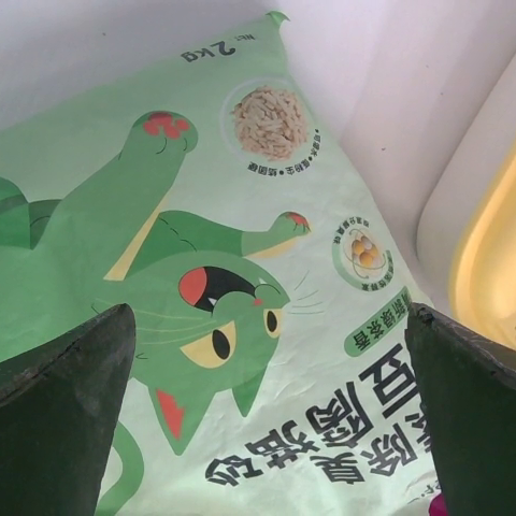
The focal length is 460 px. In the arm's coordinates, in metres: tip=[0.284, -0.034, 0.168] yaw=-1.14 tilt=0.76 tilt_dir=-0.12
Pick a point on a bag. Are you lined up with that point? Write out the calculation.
Bag: at (169, 199)
Going straight down, the gripper lands at: (207, 268)
Gap right in the picture ≈ -0.011 m
Gap up in the picture ≈ 0.031 m
Picture right, in the arm's axes = (cos(yaw), sin(yaw)) = (cos(-1.14), sin(-1.14)) = (0.418, -0.909)
Picture up, in the arm's axes = (-sin(yaw), cos(yaw)) = (0.909, 0.418)
Move = gap right · picture right + gap up · picture up = -0.011 · (0.418, -0.909) + 0.031 · (0.909, 0.418) = (0.024, 0.023) m
Goal = tip + move = (0.284, -0.034) + (0.024, 0.023) = (0.308, -0.011) m
Length of the move = √(0.024² + 0.023²) = 0.033 m
Lined up (within 0.02 m)? 0.033 ≥ 0.02, so no
